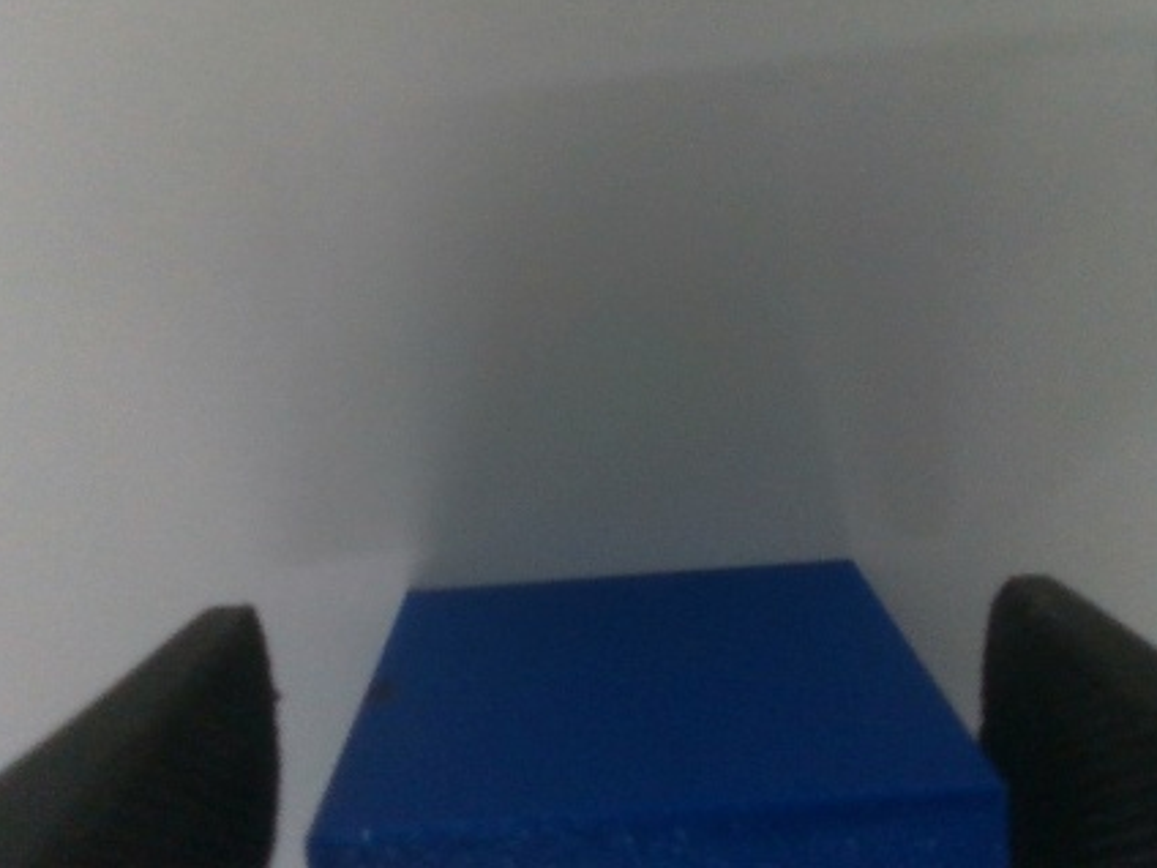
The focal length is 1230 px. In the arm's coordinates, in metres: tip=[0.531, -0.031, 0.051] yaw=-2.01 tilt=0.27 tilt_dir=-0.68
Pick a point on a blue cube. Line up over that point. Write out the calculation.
Blue cube: at (653, 716)
Spot straight below the gripper: (632, 678)
Offset right in the image: about 0.001 m
Offset up in the image: about -0.003 m
Image right, in the arm's axes = (cos(yaw), sin(yaw)) = (cos(-2.01), sin(-2.01)) = (-0.425, -0.905)
Image up, in the arm's axes = (-sin(yaw), cos(yaw)) = (0.905, -0.425)
Move = offset right * image right + offset up * image up = 0.001 * (-0.425, -0.905) + (-0.003) * (0.905, -0.425) = (-0.003, 0.000) m
New position = tip + move = (0.531, -0.031) + (-0.003, 0.000) = (0.528, -0.031) m
Distance to move = sqrt((-0.003)^2 + 0.000^2) = 0.003 m
Already lined up (within 0.02 m)? 0.003 < 0.02, so yes
